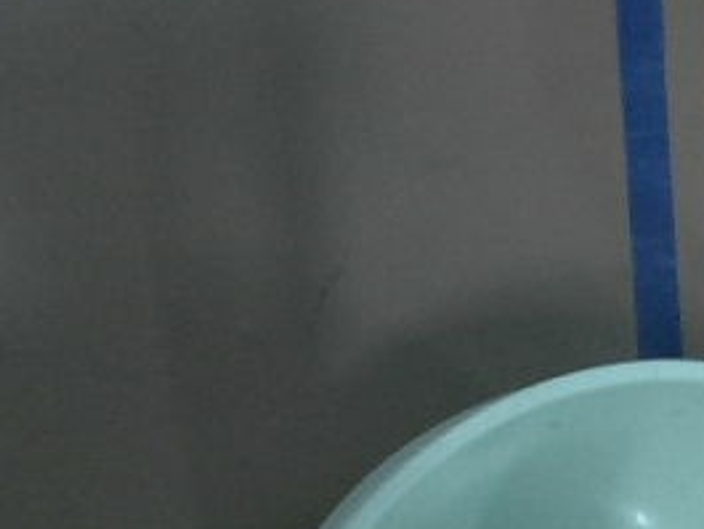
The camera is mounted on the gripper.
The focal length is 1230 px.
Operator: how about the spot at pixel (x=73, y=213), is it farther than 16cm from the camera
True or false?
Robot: true
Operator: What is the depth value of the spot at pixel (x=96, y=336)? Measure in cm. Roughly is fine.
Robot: 22
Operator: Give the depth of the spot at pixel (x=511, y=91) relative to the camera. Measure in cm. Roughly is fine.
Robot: 24
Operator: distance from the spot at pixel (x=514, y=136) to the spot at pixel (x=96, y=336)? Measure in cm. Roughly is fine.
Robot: 9
